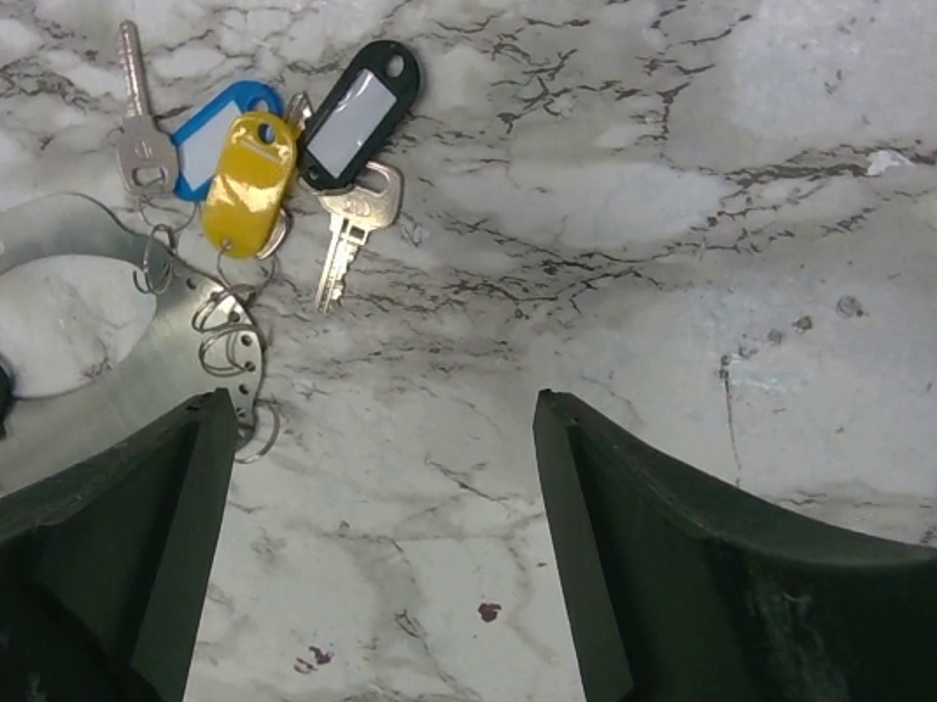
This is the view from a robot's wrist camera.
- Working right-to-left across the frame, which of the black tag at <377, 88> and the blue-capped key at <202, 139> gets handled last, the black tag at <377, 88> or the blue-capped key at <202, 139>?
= the blue-capped key
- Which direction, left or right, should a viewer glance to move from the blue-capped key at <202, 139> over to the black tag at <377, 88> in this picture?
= right
